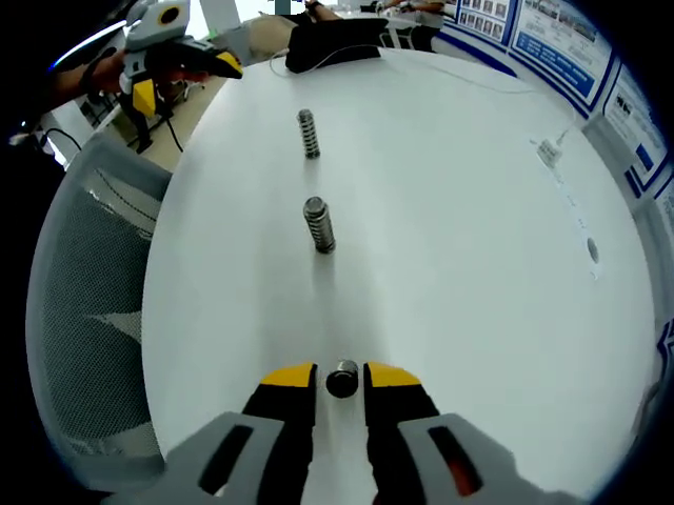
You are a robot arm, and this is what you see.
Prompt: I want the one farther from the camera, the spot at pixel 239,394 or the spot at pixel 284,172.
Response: spot at pixel 284,172

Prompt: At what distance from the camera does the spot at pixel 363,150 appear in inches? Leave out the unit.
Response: 8.8

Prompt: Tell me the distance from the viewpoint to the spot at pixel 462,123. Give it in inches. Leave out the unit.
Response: 9.7

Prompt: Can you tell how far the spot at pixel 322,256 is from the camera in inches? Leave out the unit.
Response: 7.0

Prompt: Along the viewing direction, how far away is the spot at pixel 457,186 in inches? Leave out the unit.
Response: 7.9

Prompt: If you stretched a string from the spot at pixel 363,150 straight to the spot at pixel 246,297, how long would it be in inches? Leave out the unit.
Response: 7.5

